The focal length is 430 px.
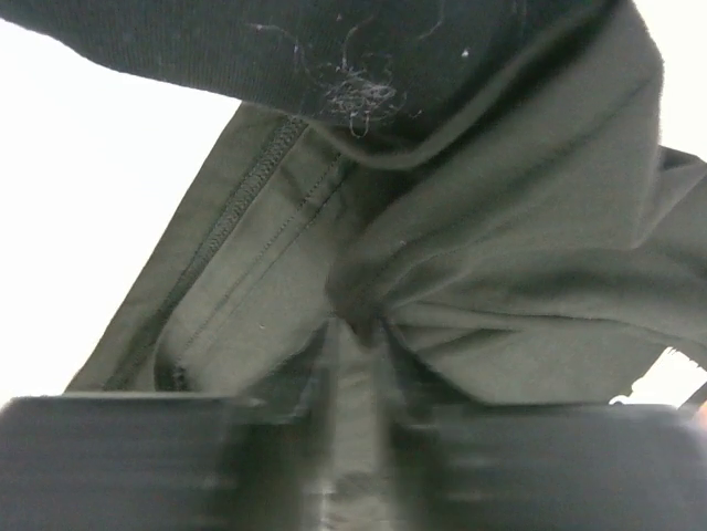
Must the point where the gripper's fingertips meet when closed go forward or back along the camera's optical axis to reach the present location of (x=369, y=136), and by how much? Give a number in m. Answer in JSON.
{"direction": "back", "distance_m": 0.056}

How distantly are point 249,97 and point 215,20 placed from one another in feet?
0.055

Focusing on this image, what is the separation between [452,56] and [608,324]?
0.155 meters

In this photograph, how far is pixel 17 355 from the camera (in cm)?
18.4

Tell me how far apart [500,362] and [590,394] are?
0.210 feet

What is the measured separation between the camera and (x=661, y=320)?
0.180 metres

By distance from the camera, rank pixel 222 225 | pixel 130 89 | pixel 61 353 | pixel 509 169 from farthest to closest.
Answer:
1. pixel 61 353
2. pixel 222 225
3. pixel 130 89
4. pixel 509 169

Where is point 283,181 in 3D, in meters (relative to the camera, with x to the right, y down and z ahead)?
(-0.027, -0.030, 0.153)

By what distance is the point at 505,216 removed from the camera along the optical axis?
0.100 metres

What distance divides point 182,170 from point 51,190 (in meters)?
0.046

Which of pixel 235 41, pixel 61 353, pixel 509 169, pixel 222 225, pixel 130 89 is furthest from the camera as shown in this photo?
pixel 61 353

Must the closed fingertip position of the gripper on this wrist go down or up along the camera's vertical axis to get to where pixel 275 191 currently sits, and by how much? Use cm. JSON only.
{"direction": "up", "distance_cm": 4.5}

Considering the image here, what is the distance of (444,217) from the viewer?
10.7cm

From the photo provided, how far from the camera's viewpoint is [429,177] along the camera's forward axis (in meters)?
0.100

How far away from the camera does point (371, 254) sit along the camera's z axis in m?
0.125

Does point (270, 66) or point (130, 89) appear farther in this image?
point (130, 89)

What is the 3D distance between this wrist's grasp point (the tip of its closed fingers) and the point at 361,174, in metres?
0.051

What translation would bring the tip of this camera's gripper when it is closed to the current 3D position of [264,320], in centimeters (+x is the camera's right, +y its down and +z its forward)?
(-3.9, 0.4, 3.7)

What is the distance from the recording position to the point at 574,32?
69 mm

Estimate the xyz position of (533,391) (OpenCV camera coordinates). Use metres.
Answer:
(0.091, 0.065, 0.227)

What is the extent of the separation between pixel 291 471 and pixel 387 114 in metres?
0.070

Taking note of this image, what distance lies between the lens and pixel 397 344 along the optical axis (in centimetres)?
11.5

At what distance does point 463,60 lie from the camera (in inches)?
2.85

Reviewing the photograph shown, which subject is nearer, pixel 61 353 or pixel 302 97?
pixel 302 97

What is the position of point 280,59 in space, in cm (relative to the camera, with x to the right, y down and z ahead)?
(-1.4, -3.5, 7.3)

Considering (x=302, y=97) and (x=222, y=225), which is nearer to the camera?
(x=302, y=97)

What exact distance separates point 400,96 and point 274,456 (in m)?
0.065
